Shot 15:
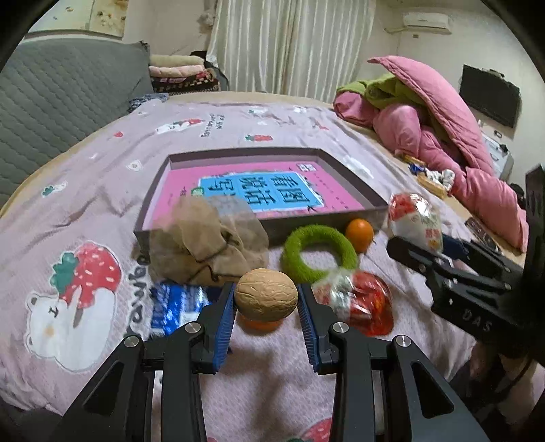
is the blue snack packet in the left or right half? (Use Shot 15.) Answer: Left.
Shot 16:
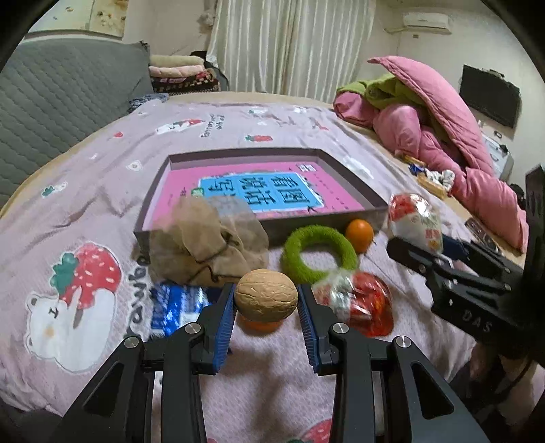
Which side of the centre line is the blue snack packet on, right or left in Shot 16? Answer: Left.
